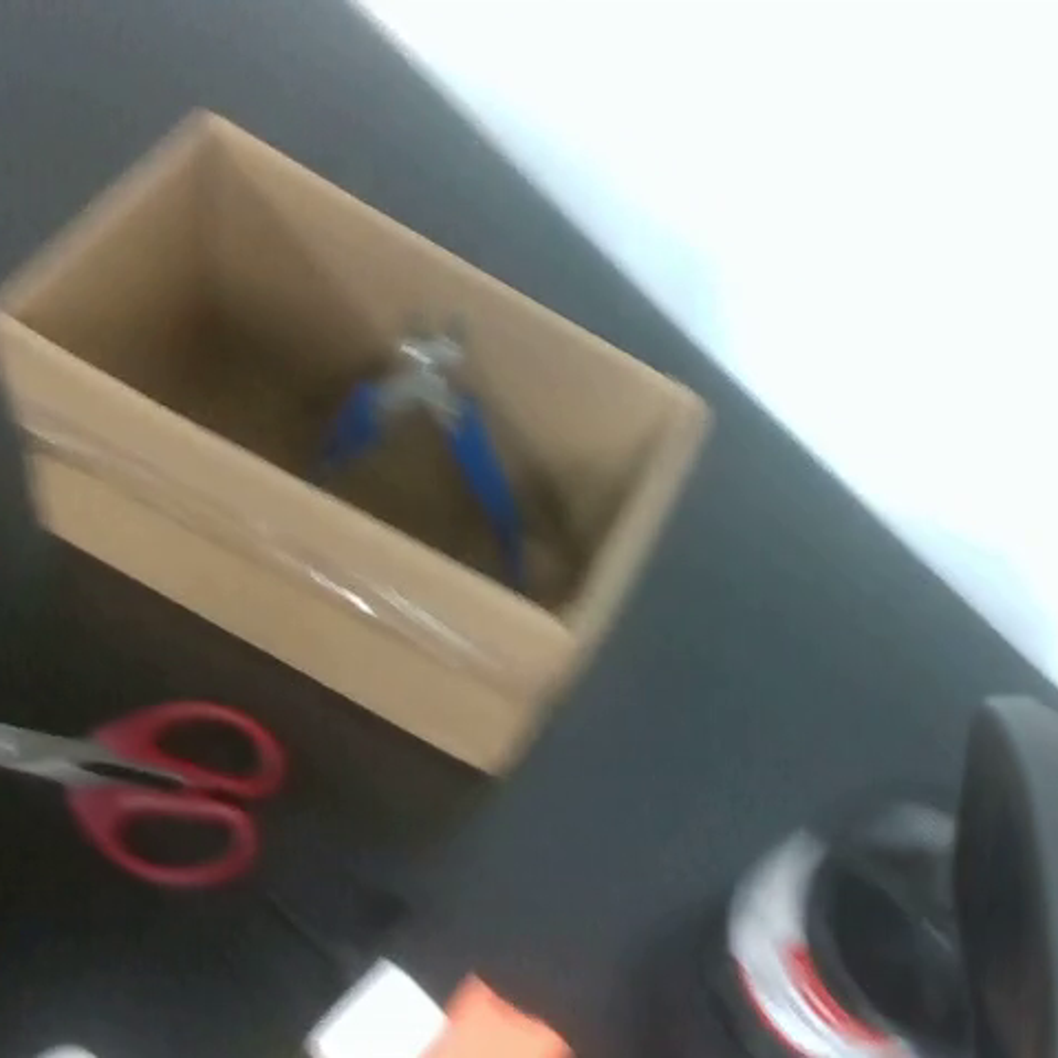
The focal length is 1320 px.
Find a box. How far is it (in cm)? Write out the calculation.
Pixel: (179, 347)
Endpoints: (208, 617), (427, 242)
Apparent size = √((427 - 208)² + (617 - 242)²) = 434 px
True size ≈ 15.7 cm
Depth = focal length · true size / apparent size = 1320 · 15.7 / 434 = 47.8 cm
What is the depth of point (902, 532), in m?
0.597
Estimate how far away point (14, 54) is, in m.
0.611
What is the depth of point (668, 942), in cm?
48.3
